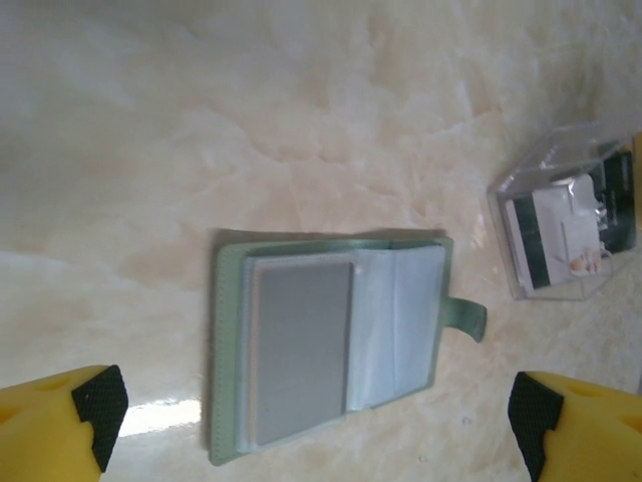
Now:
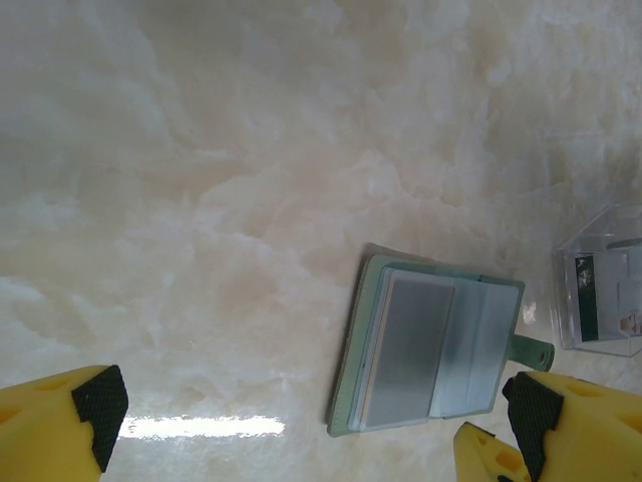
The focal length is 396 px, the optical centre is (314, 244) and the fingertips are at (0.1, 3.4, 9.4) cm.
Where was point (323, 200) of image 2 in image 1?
[133, 187]
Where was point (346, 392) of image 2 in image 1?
[224, 413]
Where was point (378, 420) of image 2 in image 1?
[273, 435]
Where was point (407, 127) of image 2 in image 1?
[248, 70]
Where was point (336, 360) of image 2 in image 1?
[205, 378]
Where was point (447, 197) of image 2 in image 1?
[329, 153]
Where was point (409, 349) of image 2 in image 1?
[302, 345]
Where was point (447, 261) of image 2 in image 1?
[344, 232]
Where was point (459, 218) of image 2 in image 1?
[351, 177]
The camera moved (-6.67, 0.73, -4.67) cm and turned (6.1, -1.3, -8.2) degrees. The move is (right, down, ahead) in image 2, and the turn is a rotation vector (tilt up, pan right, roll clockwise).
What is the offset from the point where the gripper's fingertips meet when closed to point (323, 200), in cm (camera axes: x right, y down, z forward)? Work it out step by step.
Same point in image 1: (133, 187)
Lens distortion: small
Without the rotation = (133, 187) rotated by (-6.1, 1.3, 8.2) degrees = (153, 206)
Disparity in x = 153 − 323 = -170 px
Pixels from centre = 153 − 314 = -161 px
Depth = (focal length × move right − pixels from centre × move ahead) ÷ disparity = (396 × (-6.67) − (-161) × (-4.67)) ÷ (-170) = (-2641.32 − 751.87) ÷ (-170) = -3393.19 ÷ (-170) = 20.0 cm
Right of the camera = (x − centre x) × depth ÷ focal length = (323 − 314) × 20.0 ÷ 396 = 0.5 cm
Down from the camera = (y − centre y) × depth ÷ focal length = (200 − 244) × 20.0 ÷ 396 = -2.2 cm
From the fingertips = (right, down, depth) − fingertips = (0.5, -2.2, 20.0) − (0.1, 3.4, 9.4) = (0.4, -5.6, 10.6) cm
Between the fingers? no
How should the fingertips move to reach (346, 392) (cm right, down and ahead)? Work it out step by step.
Same point in image 1: (224, 413)
Lens distortion: small
Without the rotation = (224, 413) rotated by (-6.1, 1.3, 8.2) degrees = (202, 449)
Disparity in x = 202 − 346 = -144 px
Pixels from centre = 202 − 314 = -112 px
Depth = (focal length × move right − pixels from centre × move ahead) ÷ disparity = (396 × (-6.67) − (-112) × (-4.67)) ÷ (-144) = (-2641.32 − 523.04) ÷ (-144) = -3164.36 ÷ (-144) = 22.0 cm
Right of the camera = (x − centre x) × depth ÷ focal length = (346 − 314) × 22.0 ÷ 396 = 1.8 cm
Down from the camera = (y − centre y) × depth ÷ focal length = (392 − 244) × 22.0 ÷ 396 = 8.2 cm
From the fingertips = (right, down, depth) − fingertips = (1.8, 8.2, 22.0) − (0.1, 3.4, 9.4) = (1.7, 4.8, 12.6) cm
Between the fingers? no
